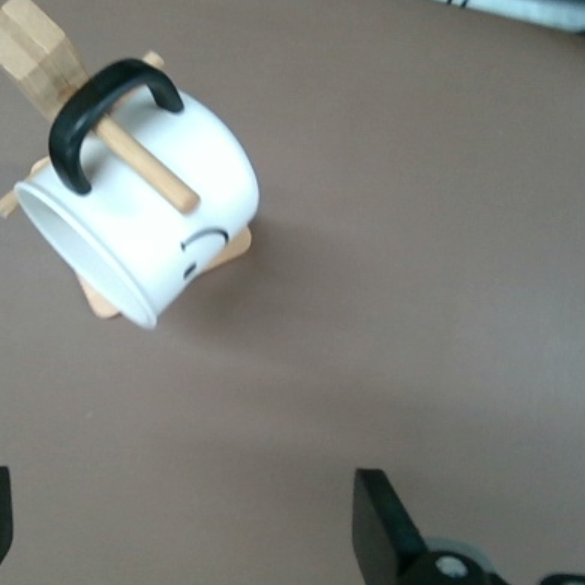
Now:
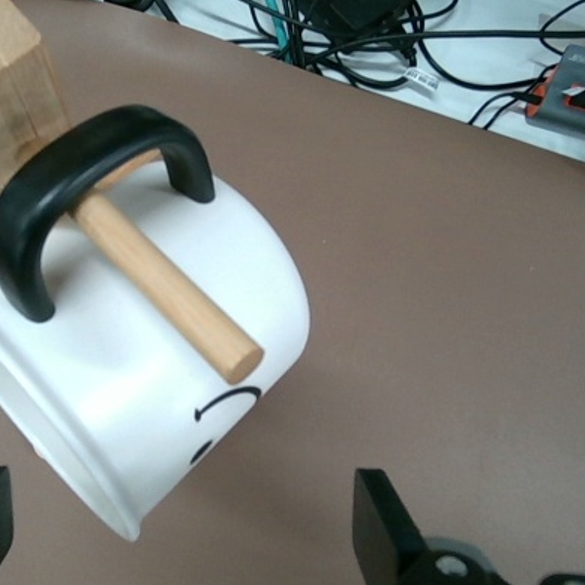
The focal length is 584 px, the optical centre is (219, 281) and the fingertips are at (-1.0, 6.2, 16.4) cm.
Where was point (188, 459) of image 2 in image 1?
[181, 274]
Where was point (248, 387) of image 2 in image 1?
[216, 229]
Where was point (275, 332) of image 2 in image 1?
[232, 195]
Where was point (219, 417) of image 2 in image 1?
[199, 248]
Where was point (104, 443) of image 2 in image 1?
[129, 265]
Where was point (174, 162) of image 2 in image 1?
[155, 90]
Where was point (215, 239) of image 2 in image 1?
[183, 136]
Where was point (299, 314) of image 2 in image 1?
[249, 182]
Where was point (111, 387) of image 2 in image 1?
[129, 230]
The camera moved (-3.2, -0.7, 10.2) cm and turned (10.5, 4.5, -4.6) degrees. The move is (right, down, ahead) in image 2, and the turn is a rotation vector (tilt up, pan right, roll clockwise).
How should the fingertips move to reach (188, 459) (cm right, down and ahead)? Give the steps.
Same point in image 1: (181, 274)
Lens distortion: small
Corrected for the turn = (181, 274) rotated by (-10.5, -4.5, 4.6) degrees = (130, 377)
Disparity in y = 377 − 459 = -82 px
Pixels from centre = 377 − 281 = 96 px
Depth = (focal length × move down − pixels from centre × move ahead) / disparity = (584 × (-0.7) − 96 × 10.2) / (-82) = (-408.8 − 979.2) / (-82) = -1388 / (-82) = 16.9 cm
Right of the camera = (x − centre x) × depth / focal length = (188 − 219) × 16.9 / 584 = -0.9 cm
Down from the camera = (y − centre y) × depth / focal length = (459 − 281) × 16.9 / 584 = 5.2 cm
From the fingertips = (right, down, depth) − fingertips = (-0.9, 5.2, 16.9) − (-1.0, 6.2, 16.4) = (0.1, -1.0, 0.5) cm
If I closed now, would that point be between the fingertips? maybe
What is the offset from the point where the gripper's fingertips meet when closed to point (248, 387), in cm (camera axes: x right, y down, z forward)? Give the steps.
Same point in image 1: (216, 229)
Lens distortion: small
Corrected for the turn = (216, 229) rotated by (-10.5, -4.5, 4.6) degrees = (170, 334)
Disparity in x = 170 − 248 = -78 px
Pixels from centre = 170 − 219 = -49 px
Depth = (focal length × move right − pixels from centre × move ahead) / disparity = (584 × (-3.2) − (-49) × 10.2) / (-78) = (-1868.8 − (-499.8)) / (-78) = -1369 / (-78) = 17.6 cm
Right of the camera = (x − centre x) × depth / focal length = (248 − 219) × 17.6 / 584 = 0.9 cm
Down from the camera = (y − centre y) × depth / focal length = (387 − 281) × 17.6 / 584 = 3.2 cm
From the fingertips = (right, down, depth) − fingertips = (0.9, 3.2, 17.6) − (-1.0, 6.2, 16.4) = (1.9, -3.0, 1.2) cm
If I closed now, would that point be between the fingertips? no
